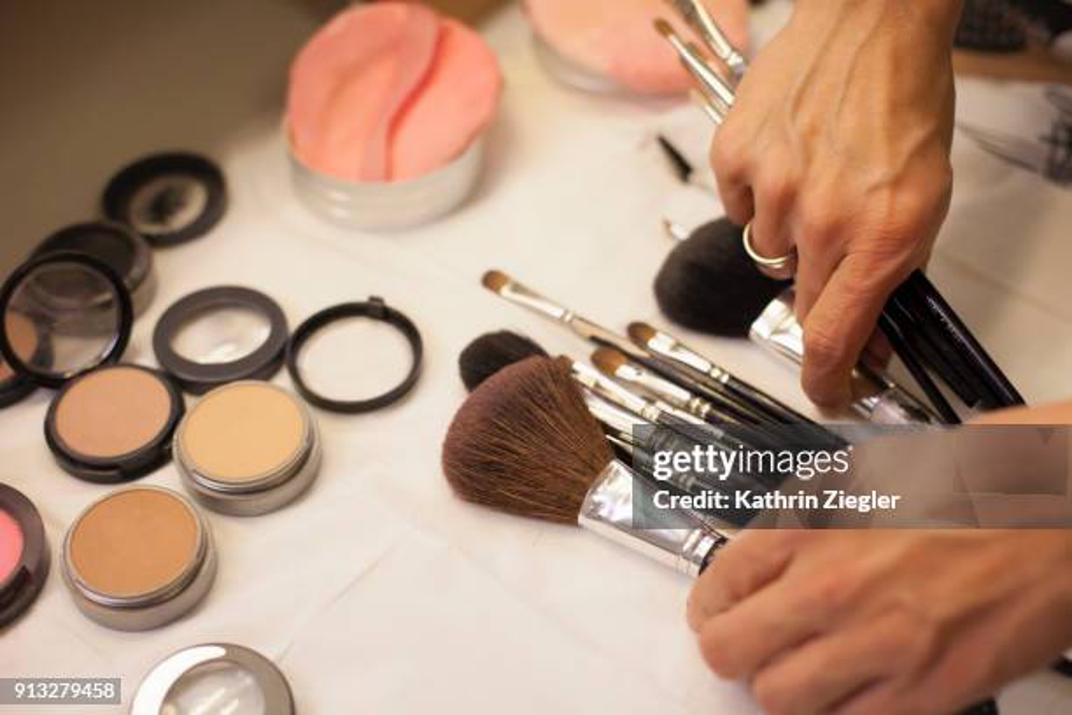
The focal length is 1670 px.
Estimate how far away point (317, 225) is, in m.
0.720
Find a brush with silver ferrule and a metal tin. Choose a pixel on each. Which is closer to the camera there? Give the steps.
Brush with silver ferrule: pixel (559, 467), depth ≈ 59.2 cm
Metal tin: pixel (389, 193), depth ≈ 69.9 cm
Comparison: 59.2 < 69.9
Closer to the camera: brush with silver ferrule
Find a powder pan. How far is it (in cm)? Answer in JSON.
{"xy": [139, 558], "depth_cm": 58.6}
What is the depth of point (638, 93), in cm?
77.0
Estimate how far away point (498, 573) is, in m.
0.597
